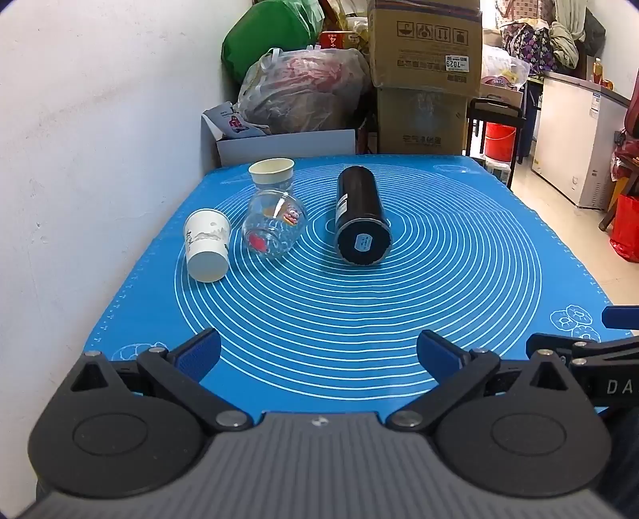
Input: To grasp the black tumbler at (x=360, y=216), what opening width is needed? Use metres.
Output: 0.059
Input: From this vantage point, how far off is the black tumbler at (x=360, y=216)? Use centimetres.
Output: 33.5
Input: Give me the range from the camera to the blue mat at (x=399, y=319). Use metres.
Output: 0.292
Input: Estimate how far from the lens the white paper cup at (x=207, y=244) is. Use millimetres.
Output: 336
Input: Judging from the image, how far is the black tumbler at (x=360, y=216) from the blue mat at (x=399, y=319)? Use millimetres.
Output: 124
